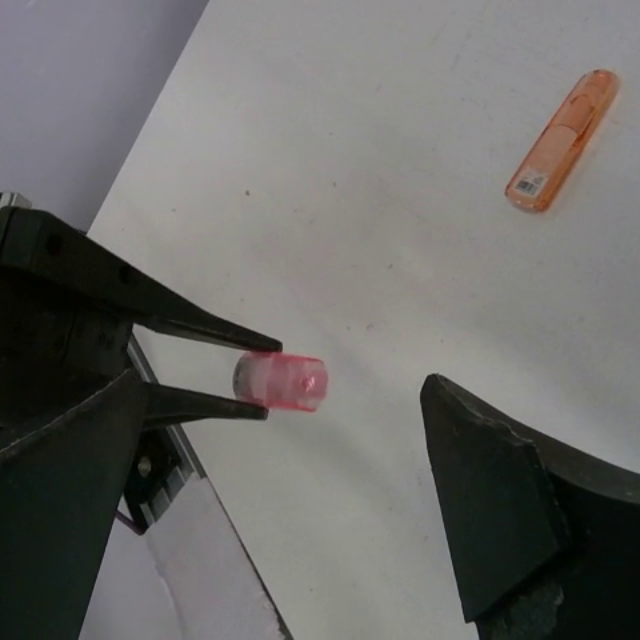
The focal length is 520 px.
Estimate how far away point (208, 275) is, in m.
0.515
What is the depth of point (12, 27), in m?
0.559
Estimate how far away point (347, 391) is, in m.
0.381
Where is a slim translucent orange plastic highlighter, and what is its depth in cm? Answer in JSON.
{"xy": [534, 187], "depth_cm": 30.2}
